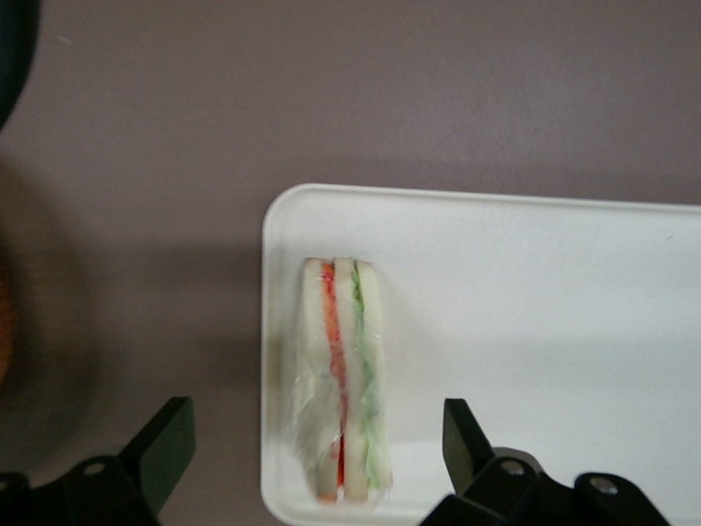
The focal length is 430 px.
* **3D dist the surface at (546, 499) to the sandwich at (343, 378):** 16.3 cm
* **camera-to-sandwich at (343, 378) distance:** 25.4 cm
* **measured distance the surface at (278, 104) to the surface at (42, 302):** 23.2 cm
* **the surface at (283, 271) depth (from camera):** 31.0 cm
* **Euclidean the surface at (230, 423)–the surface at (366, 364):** 14.5 cm
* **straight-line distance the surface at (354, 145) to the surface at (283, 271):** 10.3 cm
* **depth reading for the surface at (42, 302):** 31.9 cm
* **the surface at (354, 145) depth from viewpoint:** 29.5 cm
